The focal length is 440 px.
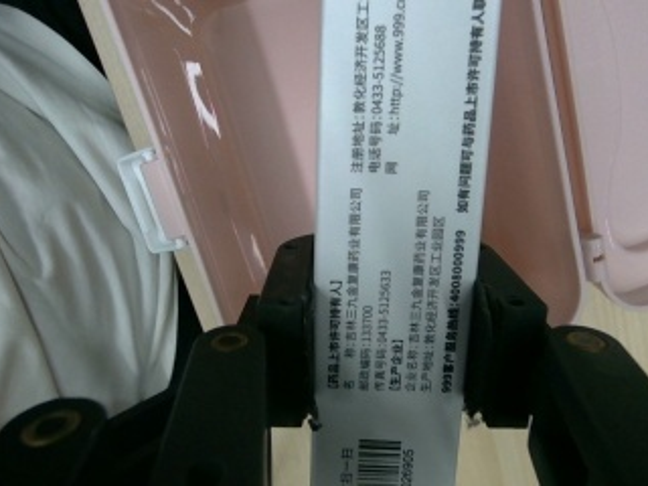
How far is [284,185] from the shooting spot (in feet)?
0.993

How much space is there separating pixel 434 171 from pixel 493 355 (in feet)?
0.110

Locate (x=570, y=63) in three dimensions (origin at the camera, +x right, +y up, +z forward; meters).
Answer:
(0.103, 0.075, 0.179)

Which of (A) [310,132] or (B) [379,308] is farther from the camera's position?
(A) [310,132]

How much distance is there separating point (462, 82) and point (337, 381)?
61mm

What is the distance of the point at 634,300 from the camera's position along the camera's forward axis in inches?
7.80

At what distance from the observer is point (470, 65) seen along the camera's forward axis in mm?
72

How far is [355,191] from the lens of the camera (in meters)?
0.078

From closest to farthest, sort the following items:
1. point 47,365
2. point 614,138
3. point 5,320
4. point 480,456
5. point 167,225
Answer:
point 167,225, point 614,138, point 5,320, point 47,365, point 480,456

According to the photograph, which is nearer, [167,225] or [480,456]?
[167,225]

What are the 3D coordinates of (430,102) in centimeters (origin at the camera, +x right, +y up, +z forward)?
(1.8, 2.4, 7.4)

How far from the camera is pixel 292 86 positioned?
0.289 m

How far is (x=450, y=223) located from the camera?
78mm

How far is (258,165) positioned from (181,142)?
0.110 meters

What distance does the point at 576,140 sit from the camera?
0.188 meters

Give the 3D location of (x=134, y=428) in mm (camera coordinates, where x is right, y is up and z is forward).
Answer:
(-27, -27, 64)

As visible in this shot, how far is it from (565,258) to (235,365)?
174 mm

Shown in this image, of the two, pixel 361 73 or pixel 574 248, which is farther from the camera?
pixel 574 248

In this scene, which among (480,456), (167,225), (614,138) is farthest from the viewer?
(480,456)

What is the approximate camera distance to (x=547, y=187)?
18.9 cm

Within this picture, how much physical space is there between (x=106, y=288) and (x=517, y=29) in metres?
0.299

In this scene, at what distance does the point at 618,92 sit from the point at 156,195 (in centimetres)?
21.0

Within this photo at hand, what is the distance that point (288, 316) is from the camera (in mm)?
74
